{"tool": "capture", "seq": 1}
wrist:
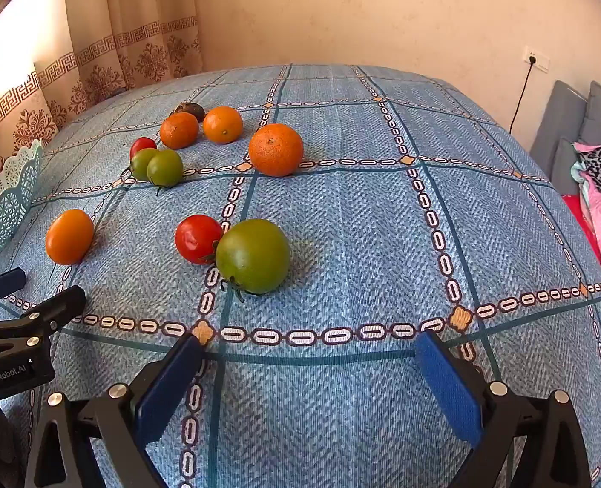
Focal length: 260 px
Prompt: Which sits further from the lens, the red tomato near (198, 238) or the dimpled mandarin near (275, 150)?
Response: the dimpled mandarin

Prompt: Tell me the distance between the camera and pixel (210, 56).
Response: about 89 cm

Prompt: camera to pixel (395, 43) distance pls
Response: about 79 cm

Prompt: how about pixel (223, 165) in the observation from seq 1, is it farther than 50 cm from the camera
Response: no

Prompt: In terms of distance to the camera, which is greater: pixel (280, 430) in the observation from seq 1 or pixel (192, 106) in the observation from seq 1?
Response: pixel (192, 106) in the observation from seq 1

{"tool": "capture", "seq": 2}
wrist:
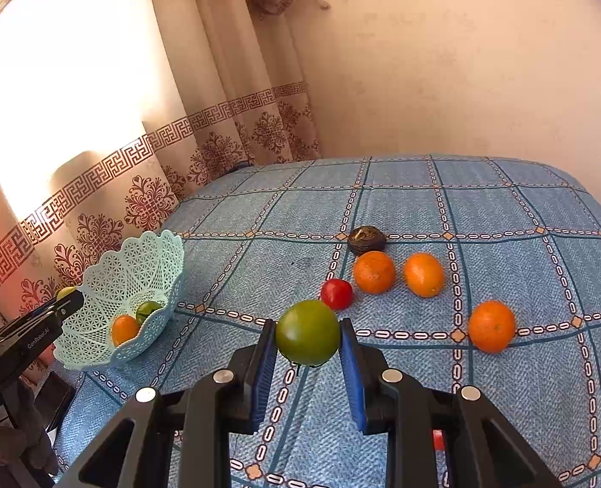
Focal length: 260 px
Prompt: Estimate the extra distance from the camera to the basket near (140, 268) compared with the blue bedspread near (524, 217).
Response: about 8 cm

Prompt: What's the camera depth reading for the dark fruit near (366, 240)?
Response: about 27 cm

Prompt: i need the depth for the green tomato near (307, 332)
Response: about 10 cm

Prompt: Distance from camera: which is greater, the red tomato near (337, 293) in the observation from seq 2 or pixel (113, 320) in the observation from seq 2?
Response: pixel (113, 320) in the observation from seq 2

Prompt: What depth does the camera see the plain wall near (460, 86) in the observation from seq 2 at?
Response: about 75 cm

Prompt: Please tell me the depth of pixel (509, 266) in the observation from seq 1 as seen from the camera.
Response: about 12 cm

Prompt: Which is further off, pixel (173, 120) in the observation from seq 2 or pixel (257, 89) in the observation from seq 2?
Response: pixel (257, 89) in the observation from seq 2

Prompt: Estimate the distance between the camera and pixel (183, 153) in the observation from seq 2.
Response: about 55 cm

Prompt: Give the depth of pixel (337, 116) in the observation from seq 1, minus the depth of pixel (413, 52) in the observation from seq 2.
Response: -51 cm

